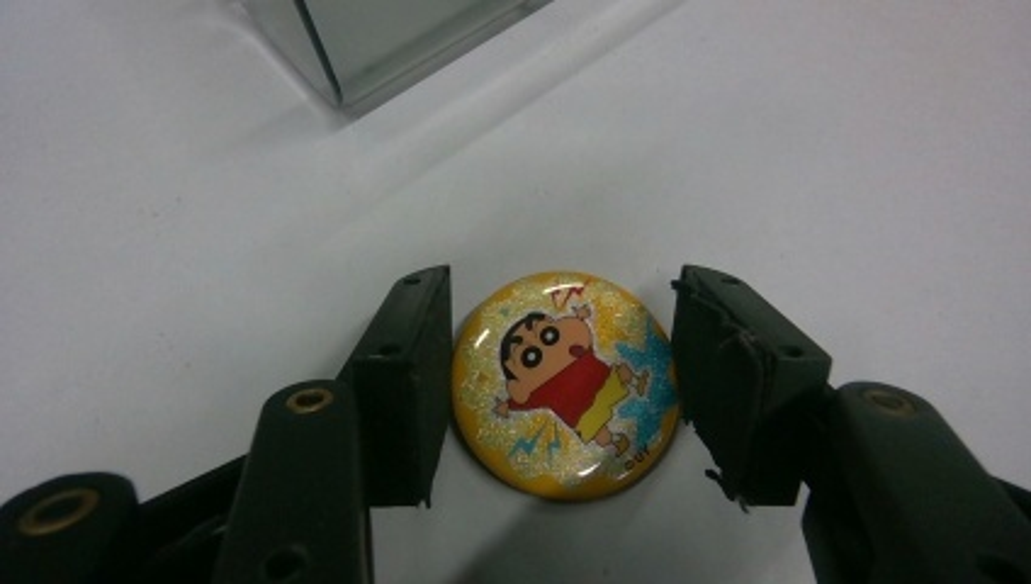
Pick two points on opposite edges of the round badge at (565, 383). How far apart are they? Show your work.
True span ≈ 4.4 cm
Endpoints: (565, 273), (565, 497)
Span in the image = 497 - 273 = 224 px
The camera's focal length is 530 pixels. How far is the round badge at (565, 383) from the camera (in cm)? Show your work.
Distance from the camera = focal length × true span / span in the image = 530 × 4.4 / 224 = 10.4 cm
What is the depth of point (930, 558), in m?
0.045
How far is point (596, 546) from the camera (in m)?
0.098
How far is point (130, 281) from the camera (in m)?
0.118
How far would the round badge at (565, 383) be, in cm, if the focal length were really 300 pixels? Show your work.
Distance from the camera = focal length × true span / span in the image = 300 × 4.4 / 224 = 5.9 cm
